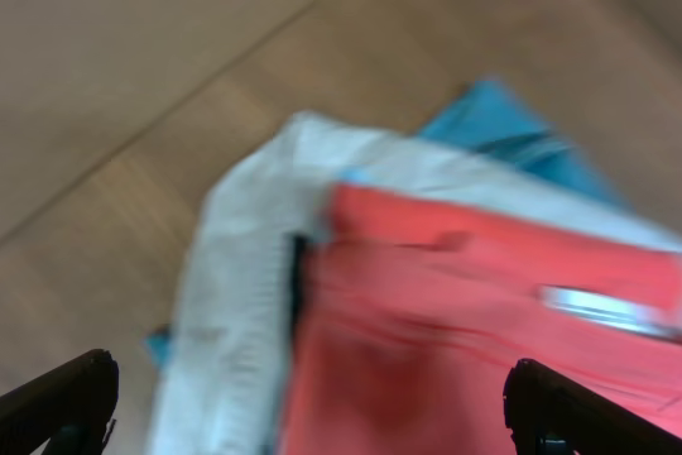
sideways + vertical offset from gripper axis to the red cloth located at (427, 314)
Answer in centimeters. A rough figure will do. right 5 cm, down 4 cm
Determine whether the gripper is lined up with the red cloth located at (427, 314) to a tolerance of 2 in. no
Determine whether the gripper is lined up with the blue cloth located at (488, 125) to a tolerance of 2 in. no
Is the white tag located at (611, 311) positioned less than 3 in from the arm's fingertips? no
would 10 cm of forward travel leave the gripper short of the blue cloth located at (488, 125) yes
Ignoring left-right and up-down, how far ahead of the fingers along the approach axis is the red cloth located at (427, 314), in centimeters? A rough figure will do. 8 cm
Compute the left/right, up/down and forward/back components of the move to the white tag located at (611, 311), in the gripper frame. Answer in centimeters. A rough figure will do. right 14 cm, down 5 cm, forward 8 cm
